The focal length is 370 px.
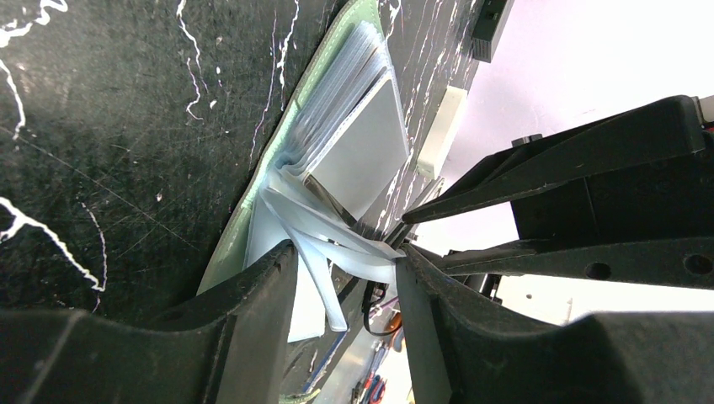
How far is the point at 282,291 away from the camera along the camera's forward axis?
0.12m

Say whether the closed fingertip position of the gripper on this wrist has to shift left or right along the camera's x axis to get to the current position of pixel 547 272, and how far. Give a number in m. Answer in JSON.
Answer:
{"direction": "right", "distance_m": 0.094}

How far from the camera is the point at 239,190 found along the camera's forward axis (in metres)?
0.13

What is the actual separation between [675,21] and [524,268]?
23.61 inches

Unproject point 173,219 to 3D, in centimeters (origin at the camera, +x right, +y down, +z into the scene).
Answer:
(-5.1, 0.4, 10.4)

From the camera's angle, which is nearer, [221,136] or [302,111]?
[221,136]

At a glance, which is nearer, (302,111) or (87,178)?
(87,178)

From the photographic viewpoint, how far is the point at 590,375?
34 millimetres

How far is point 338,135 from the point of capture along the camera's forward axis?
0.14m

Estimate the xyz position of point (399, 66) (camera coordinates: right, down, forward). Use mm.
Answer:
(32, -92, 239)

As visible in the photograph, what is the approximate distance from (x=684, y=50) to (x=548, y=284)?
41.1 cm

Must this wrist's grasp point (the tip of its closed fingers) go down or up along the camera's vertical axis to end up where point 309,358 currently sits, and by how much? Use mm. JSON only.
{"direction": "down", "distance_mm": 120}

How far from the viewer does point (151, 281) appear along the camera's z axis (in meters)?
0.10

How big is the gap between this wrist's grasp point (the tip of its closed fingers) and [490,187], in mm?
80

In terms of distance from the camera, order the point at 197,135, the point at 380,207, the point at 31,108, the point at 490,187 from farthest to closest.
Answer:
the point at 380,207 > the point at 490,187 > the point at 197,135 > the point at 31,108

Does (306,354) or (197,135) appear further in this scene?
(306,354)

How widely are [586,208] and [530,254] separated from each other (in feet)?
0.13

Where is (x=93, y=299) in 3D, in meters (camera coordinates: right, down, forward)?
(-0.064, 0.023, 0.089)

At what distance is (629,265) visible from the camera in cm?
15.2

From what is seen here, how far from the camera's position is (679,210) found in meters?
0.15

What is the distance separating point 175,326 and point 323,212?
0.305ft

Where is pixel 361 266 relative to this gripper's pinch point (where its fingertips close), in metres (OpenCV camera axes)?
(0.007, 0.008, 0.004)

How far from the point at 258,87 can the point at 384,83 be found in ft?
0.16

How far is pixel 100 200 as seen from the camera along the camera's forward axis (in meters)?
0.08

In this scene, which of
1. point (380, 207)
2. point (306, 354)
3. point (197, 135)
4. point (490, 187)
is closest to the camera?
point (197, 135)

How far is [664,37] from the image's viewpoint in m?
0.53

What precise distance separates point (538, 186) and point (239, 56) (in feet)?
0.46
